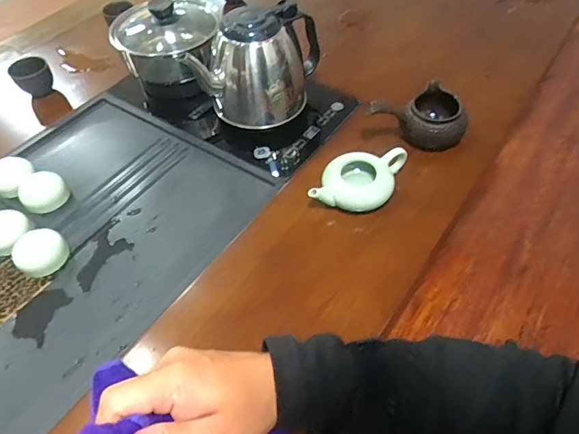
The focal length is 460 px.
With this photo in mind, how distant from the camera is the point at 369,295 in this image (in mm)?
532

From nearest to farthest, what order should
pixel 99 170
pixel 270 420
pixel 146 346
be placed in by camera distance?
pixel 270 420, pixel 146 346, pixel 99 170

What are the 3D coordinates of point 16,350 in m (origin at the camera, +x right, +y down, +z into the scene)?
(-0.286, 0.140, 0.508)

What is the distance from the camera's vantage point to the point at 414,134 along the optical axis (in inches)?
24.07

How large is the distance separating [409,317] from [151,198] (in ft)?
2.582

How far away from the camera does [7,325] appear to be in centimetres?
52.9

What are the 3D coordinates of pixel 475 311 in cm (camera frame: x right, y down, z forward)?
(52.5, 26.8, 125.7)

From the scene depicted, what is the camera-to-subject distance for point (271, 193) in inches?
23.97

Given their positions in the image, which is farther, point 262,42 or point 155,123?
point 155,123

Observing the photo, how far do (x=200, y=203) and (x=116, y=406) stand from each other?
365mm

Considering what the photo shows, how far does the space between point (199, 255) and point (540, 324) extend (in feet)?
3.483

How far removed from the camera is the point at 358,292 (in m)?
0.533

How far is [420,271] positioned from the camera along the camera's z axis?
0.541 meters

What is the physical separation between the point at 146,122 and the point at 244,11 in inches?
9.03

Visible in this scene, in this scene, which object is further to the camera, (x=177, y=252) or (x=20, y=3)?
(x=20, y=3)

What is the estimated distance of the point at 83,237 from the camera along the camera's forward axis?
0.593 m

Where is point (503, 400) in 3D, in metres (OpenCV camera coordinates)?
(0.153, 0.132, 0.318)

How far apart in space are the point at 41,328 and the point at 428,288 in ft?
3.177

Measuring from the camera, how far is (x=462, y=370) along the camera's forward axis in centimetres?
33.1

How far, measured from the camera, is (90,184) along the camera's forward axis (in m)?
0.650

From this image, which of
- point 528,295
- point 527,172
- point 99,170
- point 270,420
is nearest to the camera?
point 270,420

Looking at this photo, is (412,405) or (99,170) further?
(99,170)

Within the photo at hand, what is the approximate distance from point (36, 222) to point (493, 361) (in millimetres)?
552
